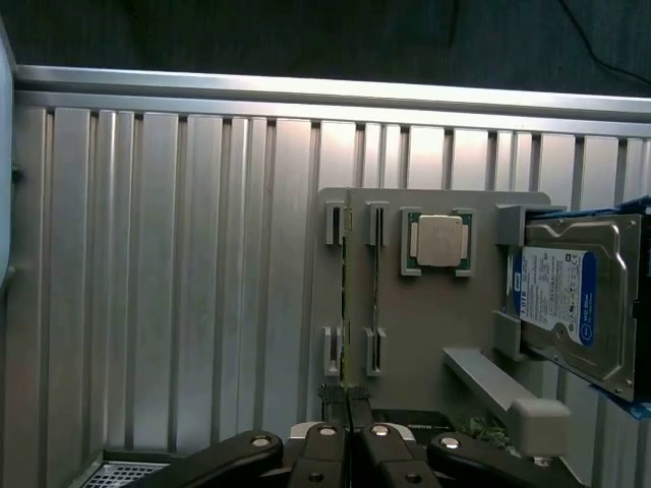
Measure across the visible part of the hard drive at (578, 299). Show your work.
Real size ~ 10.4 cm
Endpoints: (578, 212), (578, 374)
Size in pixels = 374 - 212 = 162 px
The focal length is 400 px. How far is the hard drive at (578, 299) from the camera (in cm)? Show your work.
Depth = focal length * real size / size in pixels = 400 * 10.4 / 162 = 25.7 cm
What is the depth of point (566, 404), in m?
0.369
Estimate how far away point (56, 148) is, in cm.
35.6
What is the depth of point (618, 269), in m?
0.219
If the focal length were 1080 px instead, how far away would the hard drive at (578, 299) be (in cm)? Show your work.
Depth = focal length * real size / size in pixels = 1080 * 10.4 / 162 = 69.3 cm
